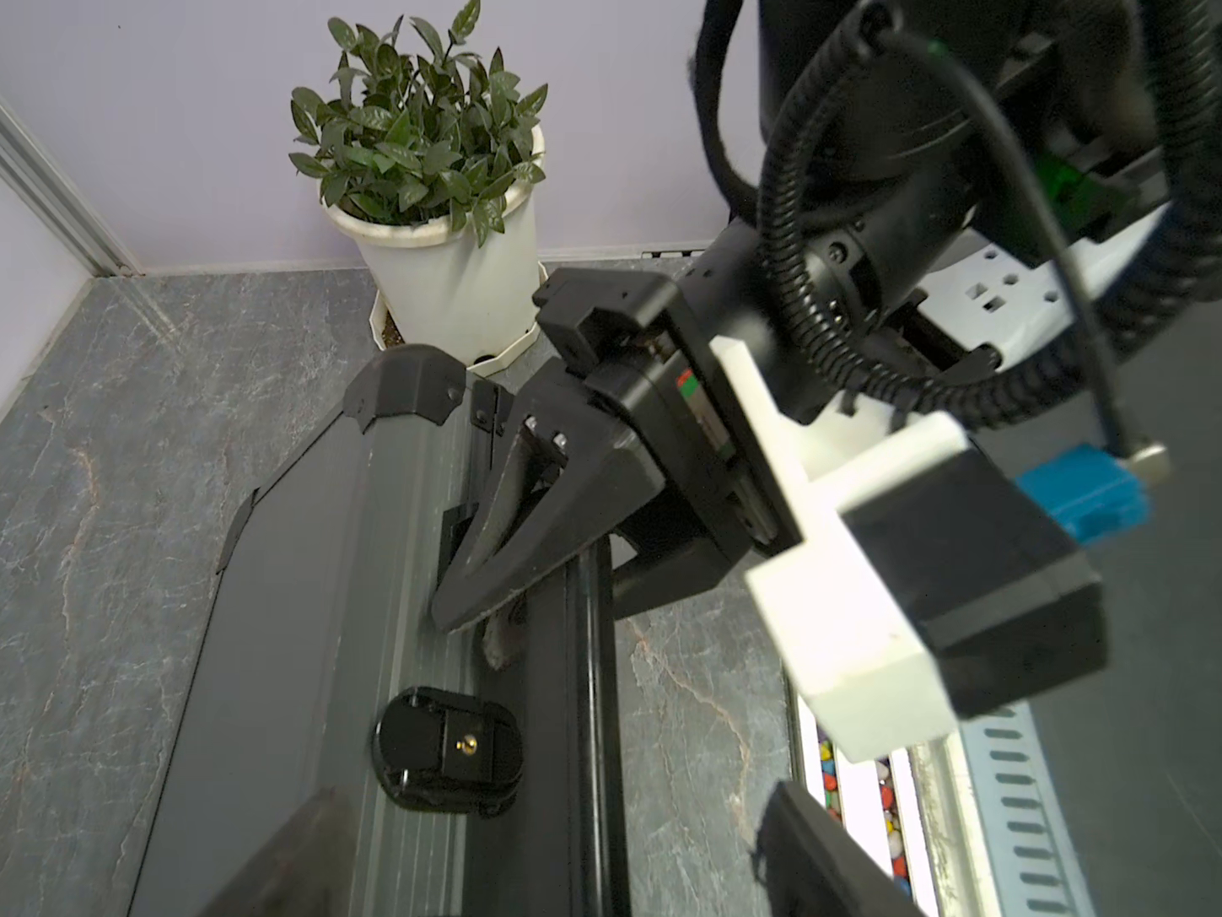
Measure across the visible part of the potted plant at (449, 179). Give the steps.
True size: about 14.7 cm
Opposite edges: (304, 174), (536, 183)
Size in the image = sqrt((536 - 304)^2 + (183 - 174)^2) = 232 px
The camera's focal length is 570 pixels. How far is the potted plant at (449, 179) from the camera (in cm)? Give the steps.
Distance = focal length * true size / size in the image = 570 * 14.7 / 232 = 36.1 cm
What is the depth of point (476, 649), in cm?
17.6
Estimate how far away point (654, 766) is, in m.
0.333
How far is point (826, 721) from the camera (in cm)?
9.5
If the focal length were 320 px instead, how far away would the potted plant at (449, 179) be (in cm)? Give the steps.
Distance = focal length * true size / size in the image = 320 * 14.7 / 232 = 20.3 cm
